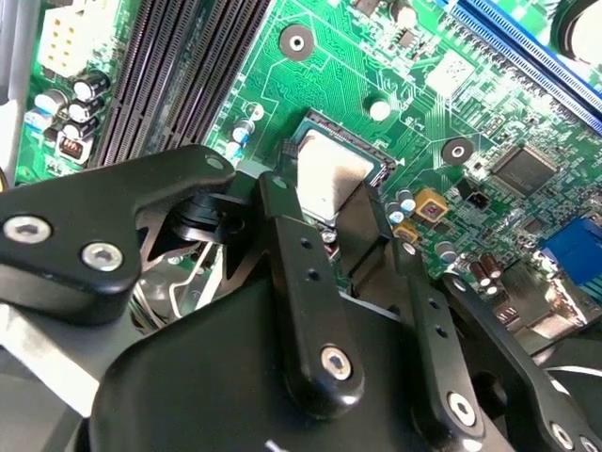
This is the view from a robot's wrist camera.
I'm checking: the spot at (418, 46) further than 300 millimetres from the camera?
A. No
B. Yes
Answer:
A
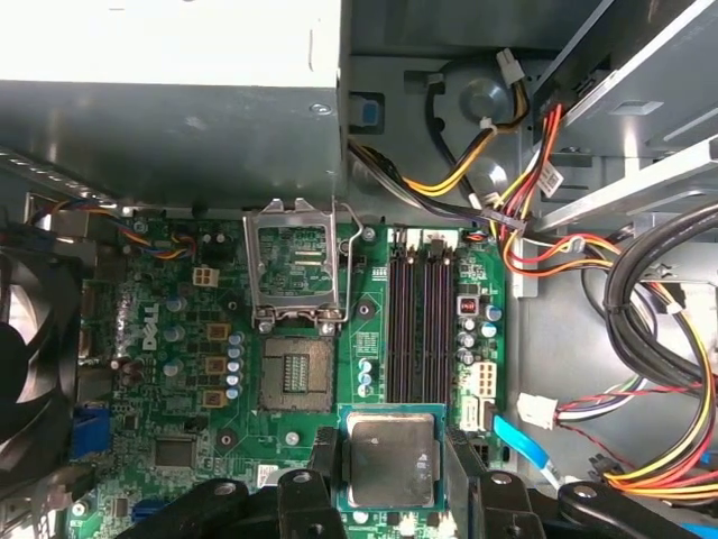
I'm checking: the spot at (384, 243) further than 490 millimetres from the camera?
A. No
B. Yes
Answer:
A
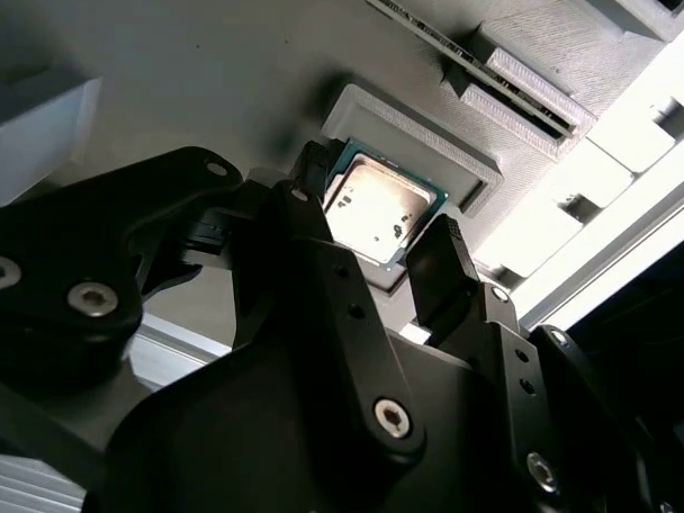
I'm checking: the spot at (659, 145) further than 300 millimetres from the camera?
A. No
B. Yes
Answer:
A
